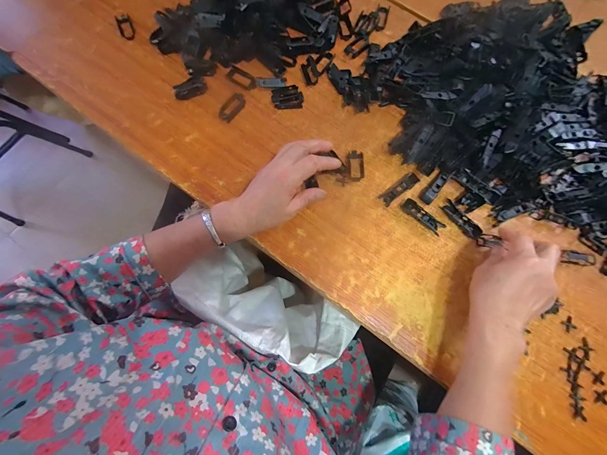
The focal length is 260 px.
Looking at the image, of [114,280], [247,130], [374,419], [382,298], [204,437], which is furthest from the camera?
[374,419]

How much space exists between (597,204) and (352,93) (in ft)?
1.31

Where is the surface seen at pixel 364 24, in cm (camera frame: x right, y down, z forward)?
(10.9, -36.4, 47.0)

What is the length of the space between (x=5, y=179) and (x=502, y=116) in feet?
5.17

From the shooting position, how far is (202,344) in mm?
276

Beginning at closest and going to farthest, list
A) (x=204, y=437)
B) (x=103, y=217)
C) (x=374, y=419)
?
1. (x=204, y=437)
2. (x=374, y=419)
3. (x=103, y=217)

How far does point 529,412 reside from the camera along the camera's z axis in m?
0.34

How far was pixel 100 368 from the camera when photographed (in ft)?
0.70

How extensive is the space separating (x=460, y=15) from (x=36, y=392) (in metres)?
0.71

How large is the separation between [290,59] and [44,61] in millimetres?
409

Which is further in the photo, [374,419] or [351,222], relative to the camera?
[374,419]

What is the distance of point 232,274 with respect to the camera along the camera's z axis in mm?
489

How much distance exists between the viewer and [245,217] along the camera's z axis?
1.061 ft

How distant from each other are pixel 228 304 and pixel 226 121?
30.3 centimetres

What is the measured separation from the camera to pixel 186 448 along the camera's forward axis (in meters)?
0.20

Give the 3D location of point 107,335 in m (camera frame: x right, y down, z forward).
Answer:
(-0.168, 0.092, 0.225)

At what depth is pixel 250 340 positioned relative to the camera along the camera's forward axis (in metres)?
0.36

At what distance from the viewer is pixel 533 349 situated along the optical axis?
13.92 inches

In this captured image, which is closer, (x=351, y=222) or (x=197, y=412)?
(x=197, y=412)

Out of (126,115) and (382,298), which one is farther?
(126,115)

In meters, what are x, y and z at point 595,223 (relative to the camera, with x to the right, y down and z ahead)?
(0.428, -0.005, 0.384)

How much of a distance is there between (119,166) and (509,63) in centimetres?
134.8

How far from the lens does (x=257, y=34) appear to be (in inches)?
17.62
